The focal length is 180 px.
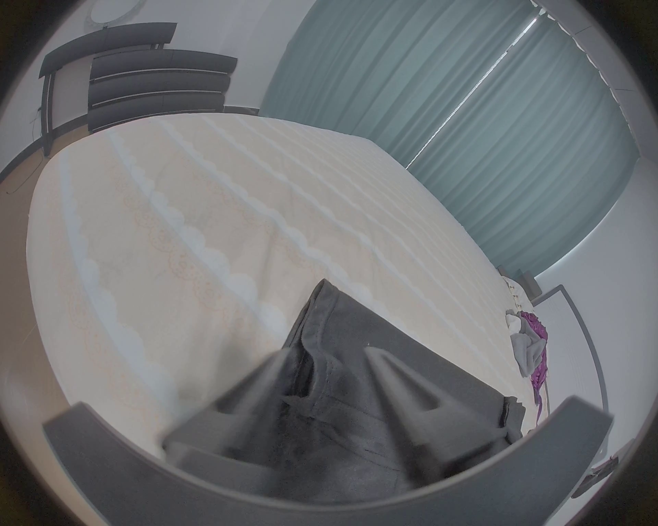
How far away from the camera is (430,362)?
151mm

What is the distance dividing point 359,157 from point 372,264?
0.500 meters

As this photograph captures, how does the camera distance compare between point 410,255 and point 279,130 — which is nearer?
point 410,255

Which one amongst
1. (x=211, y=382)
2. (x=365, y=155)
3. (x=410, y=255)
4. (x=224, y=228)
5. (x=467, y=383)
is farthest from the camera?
(x=365, y=155)

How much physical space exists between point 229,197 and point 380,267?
19.0 cm

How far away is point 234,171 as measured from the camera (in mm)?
188

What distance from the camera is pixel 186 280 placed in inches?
3.89

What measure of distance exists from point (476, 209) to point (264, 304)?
177.2 centimetres

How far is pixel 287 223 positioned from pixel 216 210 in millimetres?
71

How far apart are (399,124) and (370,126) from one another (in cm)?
24.6

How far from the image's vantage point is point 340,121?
1368 mm

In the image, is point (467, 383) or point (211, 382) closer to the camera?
point (211, 382)

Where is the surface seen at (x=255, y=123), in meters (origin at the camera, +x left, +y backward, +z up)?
(0.156, -0.304, 0.299)

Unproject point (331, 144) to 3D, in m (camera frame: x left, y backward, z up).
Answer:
(-0.010, -0.473, 0.356)

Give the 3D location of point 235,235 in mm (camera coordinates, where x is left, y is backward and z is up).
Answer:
(78, -139, 24)

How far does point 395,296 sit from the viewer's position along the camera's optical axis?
20.1cm

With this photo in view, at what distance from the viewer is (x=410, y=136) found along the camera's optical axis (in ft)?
3.880

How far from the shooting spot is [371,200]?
34.4 cm

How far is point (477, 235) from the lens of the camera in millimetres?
1314

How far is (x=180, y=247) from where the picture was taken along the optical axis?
107 millimetres

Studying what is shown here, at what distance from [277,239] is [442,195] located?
162.3 centimetres

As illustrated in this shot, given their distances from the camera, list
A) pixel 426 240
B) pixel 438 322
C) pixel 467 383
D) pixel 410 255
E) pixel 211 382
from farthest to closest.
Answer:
1. pixel 426 240
2. pixel 410 255
3. pixel 438 322
4. pixel 467 383
5. pixel 211 382

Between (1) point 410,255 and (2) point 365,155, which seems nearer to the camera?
(1) point 410,255
